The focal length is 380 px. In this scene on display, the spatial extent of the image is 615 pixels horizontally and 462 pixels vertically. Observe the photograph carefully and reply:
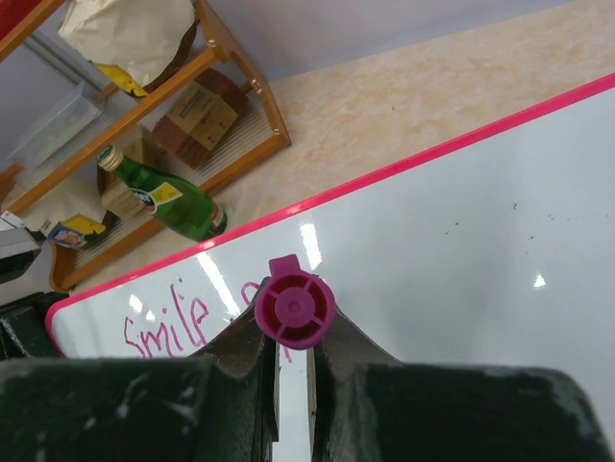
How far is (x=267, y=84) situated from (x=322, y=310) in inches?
25.68

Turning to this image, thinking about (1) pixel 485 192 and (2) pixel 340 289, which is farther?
(2) pixel 340 289

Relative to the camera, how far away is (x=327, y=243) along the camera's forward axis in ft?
0.684

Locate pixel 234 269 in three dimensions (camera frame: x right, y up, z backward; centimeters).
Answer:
(-4.4, -2.1, -23.2)

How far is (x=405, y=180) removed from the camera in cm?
19.0

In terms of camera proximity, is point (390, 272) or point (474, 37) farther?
point (474, 37)

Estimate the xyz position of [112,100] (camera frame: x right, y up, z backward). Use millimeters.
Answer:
(-302, 207, -579)

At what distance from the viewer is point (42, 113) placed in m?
0.741

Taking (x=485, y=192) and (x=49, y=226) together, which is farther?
(x=49, y=226)

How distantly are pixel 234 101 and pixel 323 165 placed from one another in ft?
0.662

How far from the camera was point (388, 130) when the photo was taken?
482 millimetres

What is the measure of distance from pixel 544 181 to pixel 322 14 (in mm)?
490

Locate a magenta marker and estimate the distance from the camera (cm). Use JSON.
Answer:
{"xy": [295, 308], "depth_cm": 8.0}

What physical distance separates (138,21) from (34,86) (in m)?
0.459

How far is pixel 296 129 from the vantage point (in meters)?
0.572

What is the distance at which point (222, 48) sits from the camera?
0.464 metres

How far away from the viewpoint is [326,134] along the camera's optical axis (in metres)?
0.536

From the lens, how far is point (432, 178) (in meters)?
0.185
